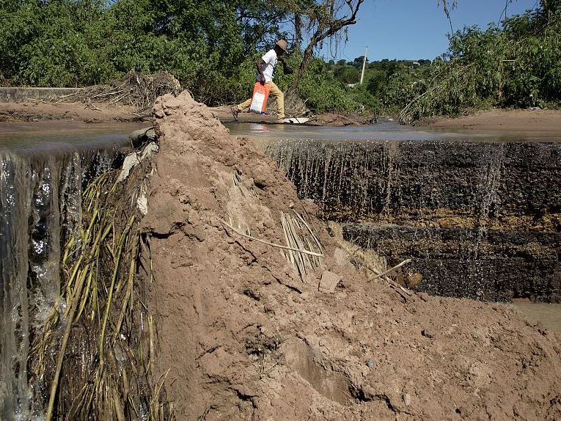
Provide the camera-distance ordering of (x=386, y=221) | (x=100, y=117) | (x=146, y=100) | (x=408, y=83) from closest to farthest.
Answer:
(x=386, y=221)
(x=100, y=117)
(x=146, y=100)
(x=408, y=83)

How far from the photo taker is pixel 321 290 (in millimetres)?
2912

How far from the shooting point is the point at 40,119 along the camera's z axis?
7.31 meters

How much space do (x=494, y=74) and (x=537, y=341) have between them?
30.6 ft

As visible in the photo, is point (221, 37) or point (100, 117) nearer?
point (100, 117)

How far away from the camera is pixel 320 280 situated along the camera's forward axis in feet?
9.75

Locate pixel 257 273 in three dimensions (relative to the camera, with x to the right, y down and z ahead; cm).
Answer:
(-12, 34, 283)

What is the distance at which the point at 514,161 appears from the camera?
3.97 metres

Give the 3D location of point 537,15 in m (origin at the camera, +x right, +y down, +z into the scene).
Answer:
(5.97, -4.53, 12.18)

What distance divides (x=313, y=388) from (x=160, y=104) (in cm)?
190

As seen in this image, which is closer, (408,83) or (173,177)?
(173,177)

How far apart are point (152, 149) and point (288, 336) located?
4.91 feet

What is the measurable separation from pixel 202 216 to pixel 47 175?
98 centimetres

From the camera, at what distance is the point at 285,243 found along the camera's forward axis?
10.2 feet

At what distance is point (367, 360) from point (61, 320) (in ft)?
5.35

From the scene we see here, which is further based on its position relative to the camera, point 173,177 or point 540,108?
point 540,108

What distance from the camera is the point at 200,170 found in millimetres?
3035

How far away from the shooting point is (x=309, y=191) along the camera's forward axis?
3.99 meters

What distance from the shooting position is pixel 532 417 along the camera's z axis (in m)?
2.54

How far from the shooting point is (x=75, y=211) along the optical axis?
311 cm

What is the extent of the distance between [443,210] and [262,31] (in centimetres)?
1501

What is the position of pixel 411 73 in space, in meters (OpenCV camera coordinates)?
(3.65, -3.81, 14.51)

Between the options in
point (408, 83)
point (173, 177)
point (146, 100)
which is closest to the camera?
point (173, 177)
